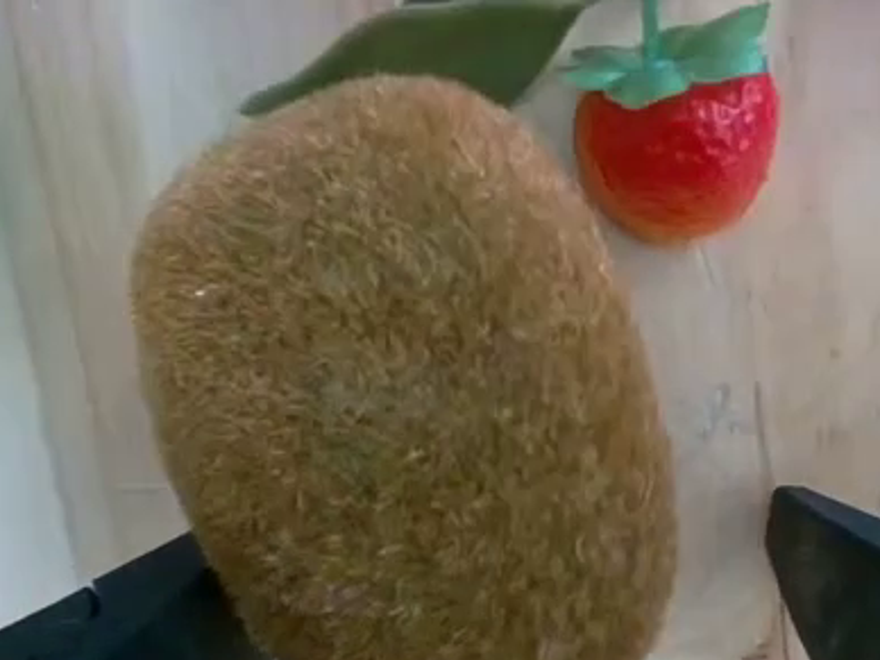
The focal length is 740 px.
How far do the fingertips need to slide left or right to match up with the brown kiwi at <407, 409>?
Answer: 17 millimetres left
